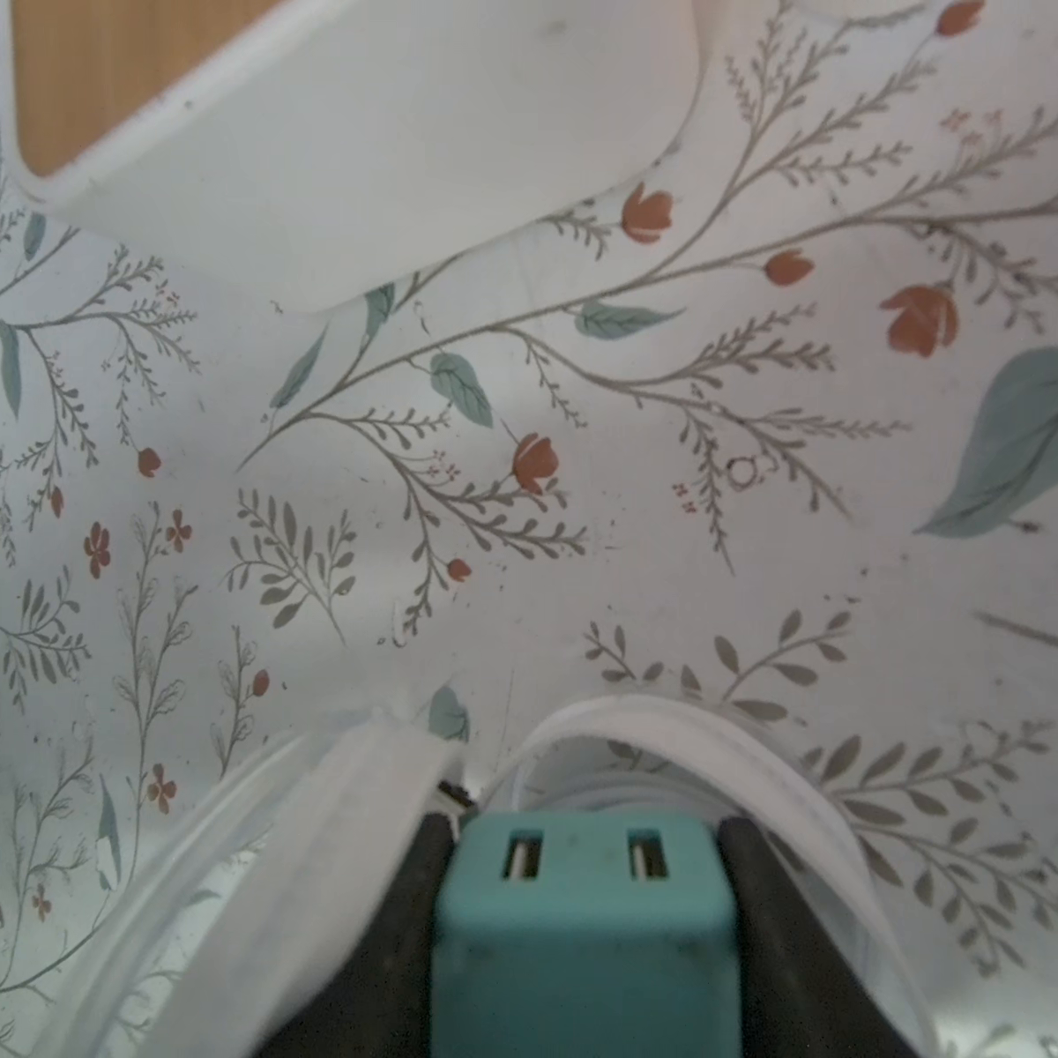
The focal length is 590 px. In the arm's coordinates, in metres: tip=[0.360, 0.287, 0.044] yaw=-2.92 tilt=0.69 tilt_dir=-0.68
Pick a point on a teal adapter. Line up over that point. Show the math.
Teal adapter: at (585, 960)
Going straight down, the gripper lands at: (589, 856)
Gap right in the picture ≈ 0.011 m
Gap up in the picture ≈ 0.000 m
Picture right, in the arm's axes = (cos(yaw), sin(yaw)) = (cos(-2.92), sin(-2.92)) = (-0.976, -0.220)
Picture up, in the arm's axes = (-sin(yaw), cos(yaw)) = (0.220, -0.976)
Move = gap right · picture right + gap up · picture up = 0.011 · (-0.976, -0.220) + 0.000 · (0.220, -0.976) = (-0.011, -0.002) m
Goal = tip + move = (0.360, 0.287) + (-0.011, -0.002) = (0.349, 0.285) m
Distance to move = √((-0.011)² + (-0.002)²) = 0.011 m
Already lined up (within 0.02 m)? 0.011 < 0.02, so yes
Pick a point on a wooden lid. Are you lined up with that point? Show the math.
Wooden lid: at (97, 53)
Going straight down, the gripper lands at: (589, 856)
Gap right in the picture ≈ -0.077 m
Gap up in the picture ≈ 0.125 m
Picture right, in the arm's axes = (cos(yaw), sin(yaw)) = (cos(-2.92), sin(-2.92)) = (-0.976, -0.220)
Picture up, in the arm's axes = (-sin(yaw), cos(yaw)) = (0.220, -0.976)
Move = gap right · picture right + gap up · picture up = -0.077 · (-0.976, -0.220) + 0.125 · (0.220, -0.976) = (0.103, -0.105) m
Goal = tip + move = (0.360, 0.287) + (0.103, -0.105) = (0.463, 0.182) m
Distance to move = √(0.103² + (-0.105)²) = 0.147 m
Lined up (within 0.02 m)? 0.147 ≥ 0.02, so no
